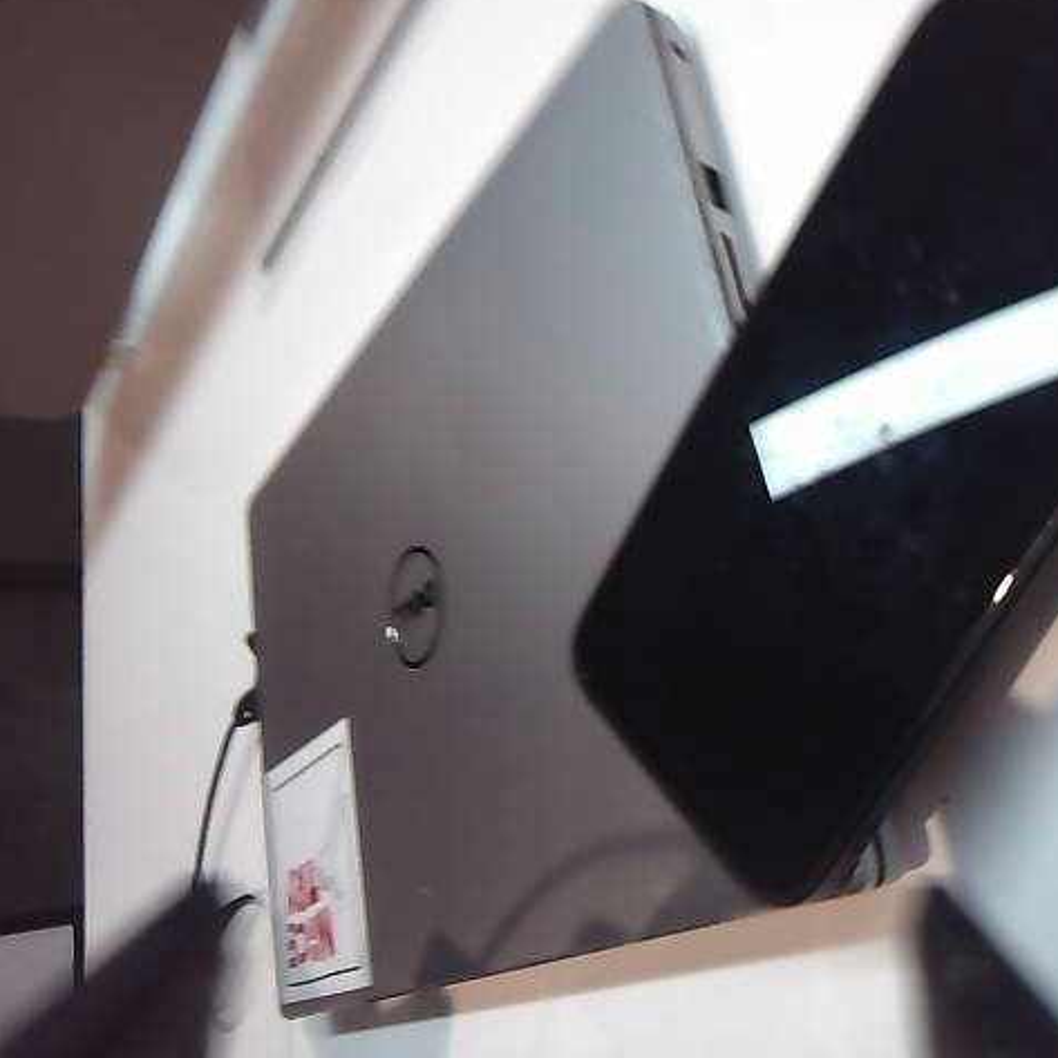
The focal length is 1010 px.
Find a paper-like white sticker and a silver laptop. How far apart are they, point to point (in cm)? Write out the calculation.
Paper-like white sticker: pixel (314, 844), depth: about 38.8 cm
Silver laptop: pixel (464, 824), depth: about 30.1 cm
Offset across the image: about 8.2 cm
Depth offset = 38.8 - 30.1 = 8.7 cm
Straight-line distance = sqrt(offset across the image^2 + depth offset^2) = sqrt(8.2^2 + 8.7^2) = 12.0 cm
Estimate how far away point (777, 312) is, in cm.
20.4
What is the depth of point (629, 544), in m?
0.223
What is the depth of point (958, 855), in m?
0.189
